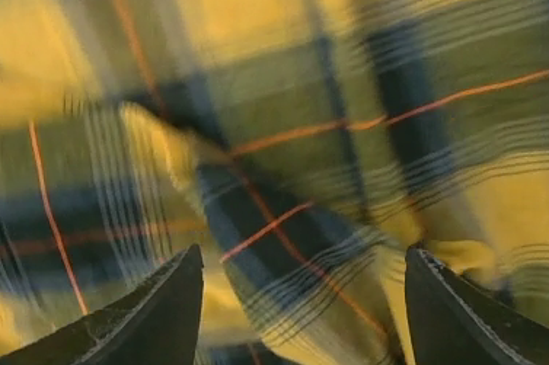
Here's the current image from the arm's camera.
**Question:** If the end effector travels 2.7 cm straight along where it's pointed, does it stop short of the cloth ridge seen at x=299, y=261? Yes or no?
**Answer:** Yes

